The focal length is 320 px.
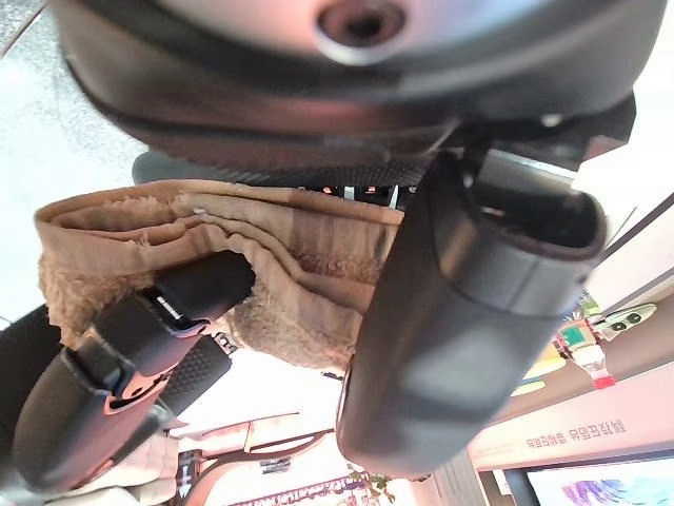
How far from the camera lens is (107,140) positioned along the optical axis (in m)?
0.616

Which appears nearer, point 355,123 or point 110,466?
point 355,123

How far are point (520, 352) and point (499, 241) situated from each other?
0.082ft

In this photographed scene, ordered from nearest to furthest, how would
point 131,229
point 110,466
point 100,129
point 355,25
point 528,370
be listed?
point 355,25
point 528,370
point 131,229
point 110,466
point 100,129

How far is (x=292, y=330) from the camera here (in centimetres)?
11.1

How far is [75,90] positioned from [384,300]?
0.729m

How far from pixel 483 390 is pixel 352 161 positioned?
5.6 centimetres

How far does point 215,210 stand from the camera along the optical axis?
0.107m

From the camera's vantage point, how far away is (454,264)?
5.6 cm

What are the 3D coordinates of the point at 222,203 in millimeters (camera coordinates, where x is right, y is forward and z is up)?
(-43, 107, 21)

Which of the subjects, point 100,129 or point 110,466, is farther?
point 100,129

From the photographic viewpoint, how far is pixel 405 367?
0.071 m

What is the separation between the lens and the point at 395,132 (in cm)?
5.8

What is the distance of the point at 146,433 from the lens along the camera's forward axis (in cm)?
16.9

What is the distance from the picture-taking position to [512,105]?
5.2cm

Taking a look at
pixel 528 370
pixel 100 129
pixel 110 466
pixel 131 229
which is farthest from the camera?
pixel 100 129

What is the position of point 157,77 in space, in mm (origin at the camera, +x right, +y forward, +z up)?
(-30, 49, 29)

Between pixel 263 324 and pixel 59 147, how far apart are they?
757 mm

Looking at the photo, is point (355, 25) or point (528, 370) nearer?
point (355, 25)

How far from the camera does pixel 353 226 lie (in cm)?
10.4

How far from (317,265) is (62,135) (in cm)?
75.1

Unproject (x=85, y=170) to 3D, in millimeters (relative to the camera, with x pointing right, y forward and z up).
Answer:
(-542, 657, 200)

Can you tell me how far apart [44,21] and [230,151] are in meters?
0.680
